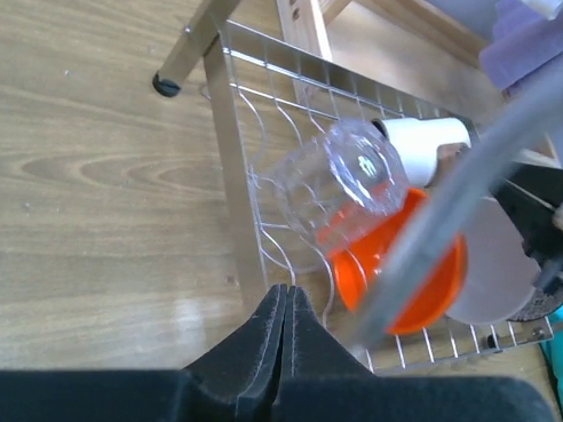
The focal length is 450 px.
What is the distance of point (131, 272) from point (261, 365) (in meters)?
0.256

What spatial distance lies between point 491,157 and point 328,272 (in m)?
0.276

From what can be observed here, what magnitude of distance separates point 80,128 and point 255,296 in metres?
0.180

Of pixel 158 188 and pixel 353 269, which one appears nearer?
pixel 158 188

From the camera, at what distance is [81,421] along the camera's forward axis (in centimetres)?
3.2

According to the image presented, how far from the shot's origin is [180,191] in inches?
14.37

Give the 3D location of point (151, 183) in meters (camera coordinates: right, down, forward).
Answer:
(-0.100, -0.021, 0.353)

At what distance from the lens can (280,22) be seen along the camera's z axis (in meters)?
0.532

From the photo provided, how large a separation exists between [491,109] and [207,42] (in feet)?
2.092

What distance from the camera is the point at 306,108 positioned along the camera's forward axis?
484 millimetres

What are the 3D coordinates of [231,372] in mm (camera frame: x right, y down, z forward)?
(-9, 28, 78)

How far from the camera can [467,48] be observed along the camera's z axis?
0.788 meters

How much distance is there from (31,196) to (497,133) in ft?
0.917

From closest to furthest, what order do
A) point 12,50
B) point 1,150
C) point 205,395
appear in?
point 205,395, point 1,150, point 12,50

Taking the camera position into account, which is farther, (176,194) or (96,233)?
(176,194)

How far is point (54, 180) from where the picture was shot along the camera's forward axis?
31.2cm

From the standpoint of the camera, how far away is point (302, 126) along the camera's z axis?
1.584 ft

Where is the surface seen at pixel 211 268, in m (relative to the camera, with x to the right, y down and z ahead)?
(-0.055, 0.045, 0.353)

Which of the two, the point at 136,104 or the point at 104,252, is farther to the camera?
the point at 136,104

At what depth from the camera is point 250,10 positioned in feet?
1.669

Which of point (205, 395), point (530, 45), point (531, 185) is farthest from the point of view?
point (530, 45)

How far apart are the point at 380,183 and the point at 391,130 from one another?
114mm

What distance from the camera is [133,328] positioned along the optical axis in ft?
0.987
